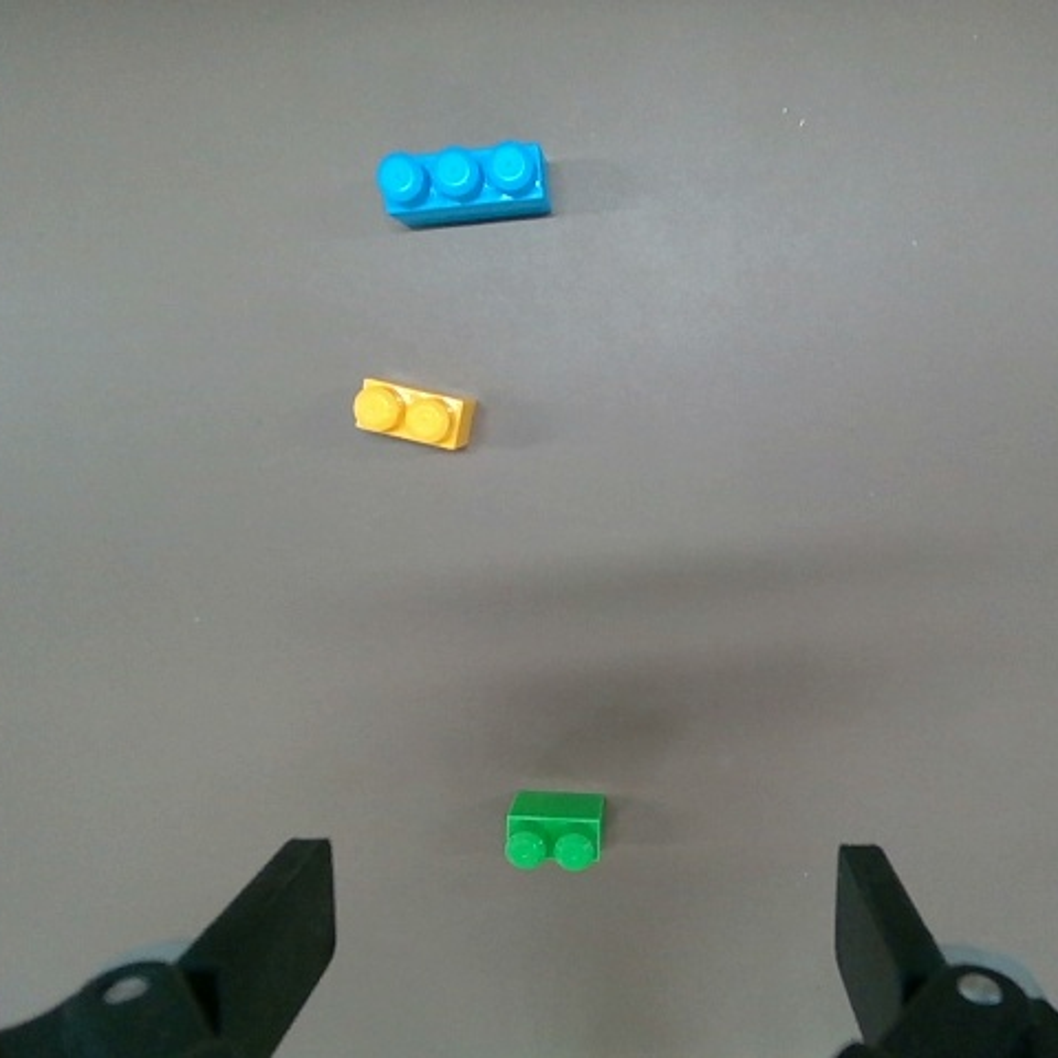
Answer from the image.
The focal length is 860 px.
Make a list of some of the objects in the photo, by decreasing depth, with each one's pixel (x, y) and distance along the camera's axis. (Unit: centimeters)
- green toy brick: [563, 827], 56.3 cm
- yellow toy brick: [428, 417], 51.1 cm
- blue toy brick: [508, 179], 48.7 cm

